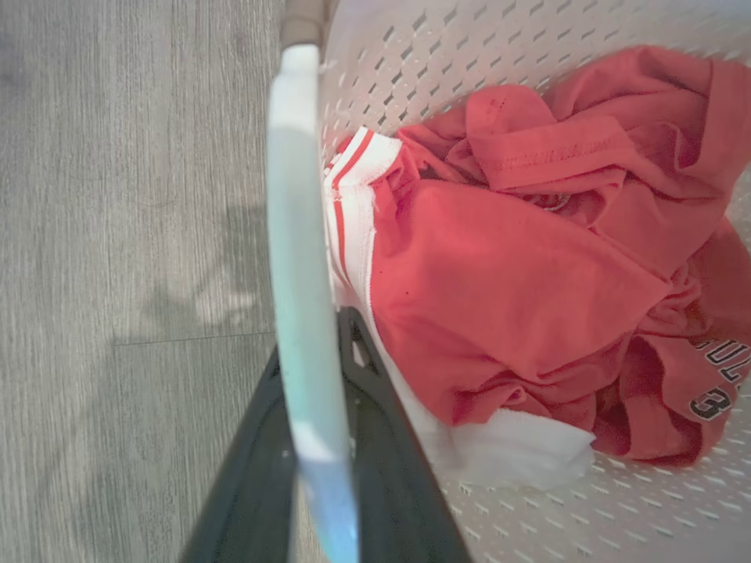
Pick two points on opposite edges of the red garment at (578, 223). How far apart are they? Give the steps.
Physical span ≈ 18.3 cm
Edges: (542, 415), (610, 56)
Apparent span = √((610 - 542)² + (415 - 56)²) = 365 px
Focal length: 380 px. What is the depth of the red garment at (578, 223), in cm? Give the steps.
Depth = focal length × physical span / apparent span = 380 × 18.3 / 365 = 19.1 cm
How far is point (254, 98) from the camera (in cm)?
23.5
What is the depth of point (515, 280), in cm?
18.5
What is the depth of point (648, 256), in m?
0.196
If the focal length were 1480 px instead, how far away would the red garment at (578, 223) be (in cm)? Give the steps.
Depth = focal length × physical span / apparent span = 1480 × 18.3 / 365 = 74.2 cm
